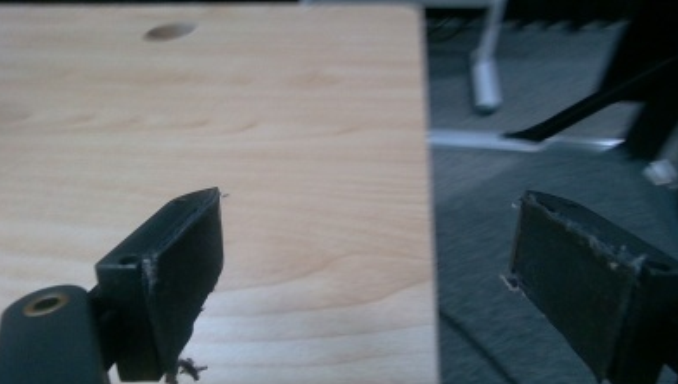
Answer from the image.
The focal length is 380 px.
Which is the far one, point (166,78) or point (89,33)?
Measured from the camera, the farther of point (166,78) and point (89,33) is point (89,33).

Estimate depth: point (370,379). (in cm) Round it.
The distance between the camera and point (370,379) comes out to 12 centimetres.

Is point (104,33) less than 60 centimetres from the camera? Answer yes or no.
Yes.

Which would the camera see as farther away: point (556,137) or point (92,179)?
Of point (556,137) and point (92,179), the one farther from the camera is point (556,137).

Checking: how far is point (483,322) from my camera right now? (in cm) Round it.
The distance between the camera and point (483,322) comes out to 79 centimetres.

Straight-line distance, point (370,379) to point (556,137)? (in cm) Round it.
A straight line from point (370,379) to point (556,137) would be 133 centimetres long.

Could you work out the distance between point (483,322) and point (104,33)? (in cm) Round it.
Straight-line distance, point (483,322) to point (104,33): 81 centimetres.

